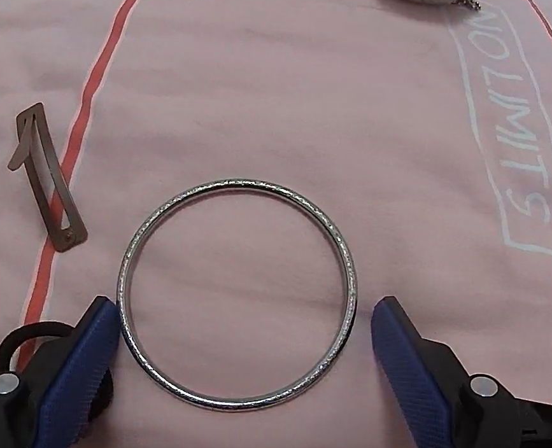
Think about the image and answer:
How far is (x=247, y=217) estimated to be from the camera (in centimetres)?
12.4

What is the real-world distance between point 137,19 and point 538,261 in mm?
200

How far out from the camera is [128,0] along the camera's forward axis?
0.535 ft

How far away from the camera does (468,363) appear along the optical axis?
4.29 inches

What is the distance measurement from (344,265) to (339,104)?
0.063 metres

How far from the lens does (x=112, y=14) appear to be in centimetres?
15.9

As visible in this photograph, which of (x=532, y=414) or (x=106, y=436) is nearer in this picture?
(x=532, y=414)

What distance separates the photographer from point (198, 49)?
15.0 centimetres

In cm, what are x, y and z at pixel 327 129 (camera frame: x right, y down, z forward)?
(1.9, -3.4, 13.7)

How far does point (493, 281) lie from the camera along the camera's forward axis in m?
0.119

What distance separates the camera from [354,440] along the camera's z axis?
3.91 inches

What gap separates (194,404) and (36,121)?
0.405 feet

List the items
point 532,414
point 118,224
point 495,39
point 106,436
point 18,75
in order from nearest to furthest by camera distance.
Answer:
point 532,414
point 106,436
point 118,224
point 18,75
point 495,39

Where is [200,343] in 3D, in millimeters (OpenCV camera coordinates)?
(-21, 35, 108)

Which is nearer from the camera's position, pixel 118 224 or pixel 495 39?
pixel 118 224

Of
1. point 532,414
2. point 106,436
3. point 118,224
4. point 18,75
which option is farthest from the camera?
point 18,75

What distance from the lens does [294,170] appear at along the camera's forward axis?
13.1 centimetres

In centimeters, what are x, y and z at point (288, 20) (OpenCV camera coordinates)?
(0.7, -9.1, 15.9)

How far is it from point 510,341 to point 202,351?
4.00 inches

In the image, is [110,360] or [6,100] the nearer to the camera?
[110,360]

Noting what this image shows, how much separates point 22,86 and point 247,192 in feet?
0.384

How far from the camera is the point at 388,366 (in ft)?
0.328

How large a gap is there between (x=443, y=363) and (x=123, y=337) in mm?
88
